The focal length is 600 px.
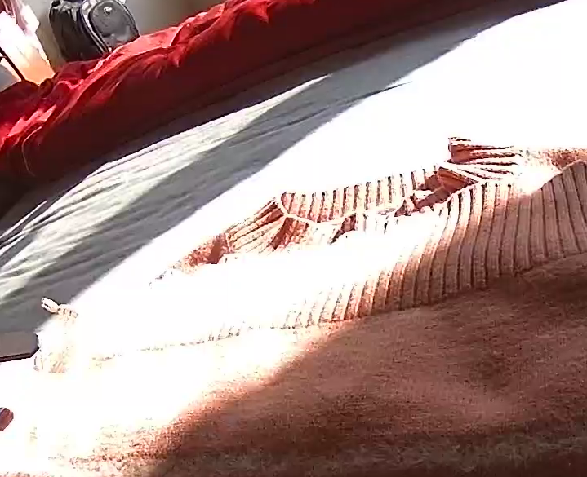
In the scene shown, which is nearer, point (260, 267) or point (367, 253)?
point (367, 253)

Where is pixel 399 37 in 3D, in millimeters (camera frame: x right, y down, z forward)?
(129, -270, 766)

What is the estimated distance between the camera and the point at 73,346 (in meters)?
0.381

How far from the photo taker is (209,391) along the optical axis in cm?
25.9

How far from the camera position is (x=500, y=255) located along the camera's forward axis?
23.7cm

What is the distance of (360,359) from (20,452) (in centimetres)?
20.8

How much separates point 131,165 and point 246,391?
696 mm

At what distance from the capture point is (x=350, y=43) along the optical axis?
84.1cm

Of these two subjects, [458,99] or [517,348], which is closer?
[517,348]

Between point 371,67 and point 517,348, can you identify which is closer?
point 517,348

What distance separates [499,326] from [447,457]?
0.059 meters

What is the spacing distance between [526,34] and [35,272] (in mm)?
612

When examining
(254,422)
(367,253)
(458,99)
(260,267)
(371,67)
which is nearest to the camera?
(254,422)

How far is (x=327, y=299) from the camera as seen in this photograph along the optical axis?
27.8 cm

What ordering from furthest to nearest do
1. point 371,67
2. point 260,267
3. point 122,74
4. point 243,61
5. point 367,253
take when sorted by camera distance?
point 122,74 → point 243,61 → point 371,67 → point 260,267 → point 367,253

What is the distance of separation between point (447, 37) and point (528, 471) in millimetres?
609

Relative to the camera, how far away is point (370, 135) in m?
0.501

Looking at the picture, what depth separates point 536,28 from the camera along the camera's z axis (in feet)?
1.861

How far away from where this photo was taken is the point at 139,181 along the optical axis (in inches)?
30.79

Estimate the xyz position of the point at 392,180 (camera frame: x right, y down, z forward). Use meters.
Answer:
(0.061, -0.037, 0.381)

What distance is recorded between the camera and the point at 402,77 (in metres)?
0.611

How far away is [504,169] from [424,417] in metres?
0.174

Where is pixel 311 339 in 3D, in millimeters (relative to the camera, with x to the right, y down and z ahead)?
(8, 44, 260)
